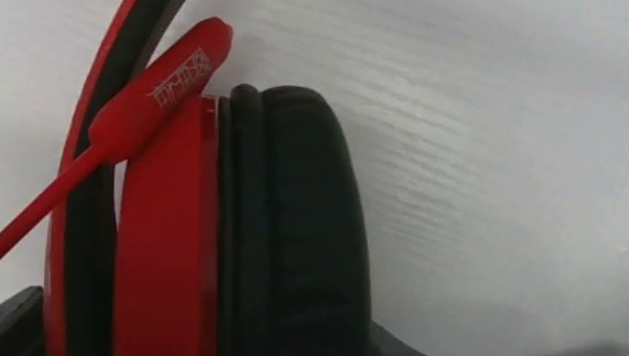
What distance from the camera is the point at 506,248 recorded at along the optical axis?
176 mm

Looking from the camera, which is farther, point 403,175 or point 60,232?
point 403,175

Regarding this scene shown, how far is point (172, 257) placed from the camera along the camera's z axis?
9.6 cm

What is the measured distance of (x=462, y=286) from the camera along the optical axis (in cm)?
17.6

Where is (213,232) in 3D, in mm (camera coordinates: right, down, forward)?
(-16, 8, 100)

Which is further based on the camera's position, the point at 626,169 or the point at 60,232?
the point at 626,169

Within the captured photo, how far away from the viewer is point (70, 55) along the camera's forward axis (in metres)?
0.165

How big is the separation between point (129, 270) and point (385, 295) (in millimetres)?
93

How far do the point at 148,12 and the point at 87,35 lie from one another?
0.183ft

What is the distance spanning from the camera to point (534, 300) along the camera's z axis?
0.178 meters

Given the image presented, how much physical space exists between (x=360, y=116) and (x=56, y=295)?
93mm

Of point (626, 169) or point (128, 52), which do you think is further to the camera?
point (626, 169)

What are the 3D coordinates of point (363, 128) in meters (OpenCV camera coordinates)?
(0.011, -0.012, 0.170)

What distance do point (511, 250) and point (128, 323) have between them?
11.1 centimetres

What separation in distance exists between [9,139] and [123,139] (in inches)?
3.20

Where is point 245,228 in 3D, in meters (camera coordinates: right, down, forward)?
(-0.011, 0.008, 0.099)

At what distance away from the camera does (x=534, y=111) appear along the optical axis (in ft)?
0.565

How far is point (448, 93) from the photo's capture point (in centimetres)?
17.1

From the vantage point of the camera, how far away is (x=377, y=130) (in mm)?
171

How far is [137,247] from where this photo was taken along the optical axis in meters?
0.097
